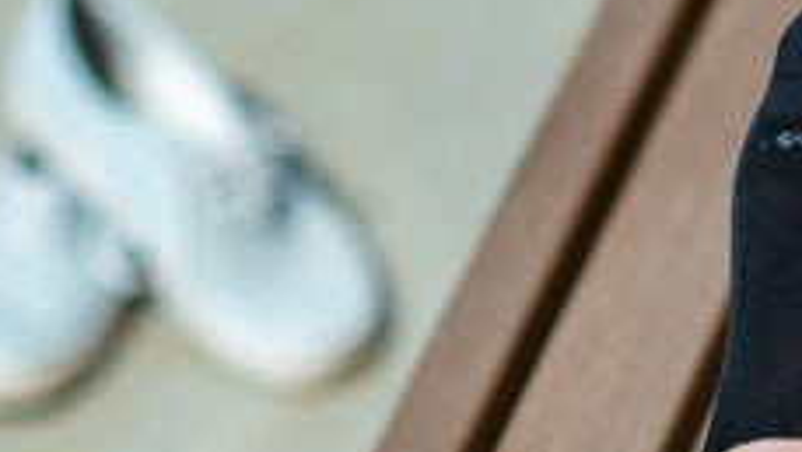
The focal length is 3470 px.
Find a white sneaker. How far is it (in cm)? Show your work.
Location: (194, 183)
Edges: (29, 1), (351, 359)
Span in the image = √((351 − 29)² + (359 − 1)²) = 482 px
Actual span ≈ 24.2 cm
Distance = focal length × actual span ÷ span in the image = 3470 × 24.2 ÷ 482 = 174.2 cm
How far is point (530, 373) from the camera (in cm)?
141.3
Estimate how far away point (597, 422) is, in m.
1.373
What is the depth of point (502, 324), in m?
1.406
